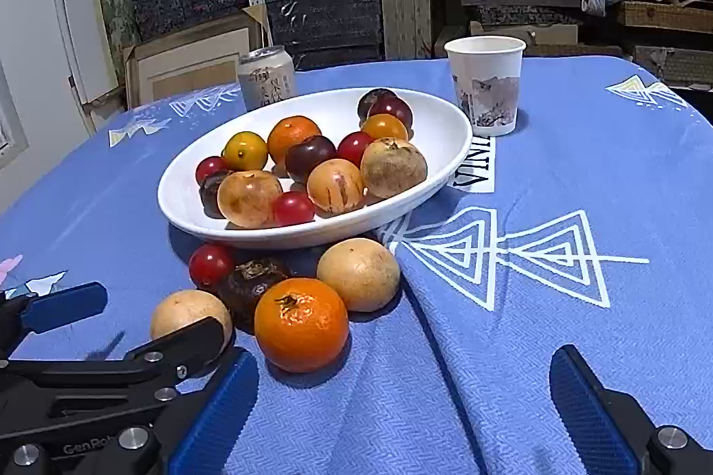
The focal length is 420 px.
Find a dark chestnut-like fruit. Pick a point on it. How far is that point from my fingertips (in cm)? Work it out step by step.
Where the fingertips would meet: pixel (409, 354), depth: about 12.9 cm
Dark chestnut-like fruit: pixel (313, 152), depth: about 29.6 cm
Ahead = object depth - fingertip depth = 29.6 - 12.9 = 16.7 cm
Right of the fingertips: about -6.8 cm
Down from the fingertips: about -9.8 cm
Straight-line distance = sqrt(ahead^2 + right^2 + down^2) = sqrt(16.7^2 + (-6.8)^2 + (-9.8)^2) = 20.5 cm
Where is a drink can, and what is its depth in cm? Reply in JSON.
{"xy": [267, 78], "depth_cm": 41.4}
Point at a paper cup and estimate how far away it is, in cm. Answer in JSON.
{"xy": [485, 65], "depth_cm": 33.3}
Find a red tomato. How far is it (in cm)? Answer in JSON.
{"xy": [210, 263], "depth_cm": 23.0}
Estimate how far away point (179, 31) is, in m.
1.256
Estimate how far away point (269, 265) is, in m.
0.228
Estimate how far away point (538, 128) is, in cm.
38.1
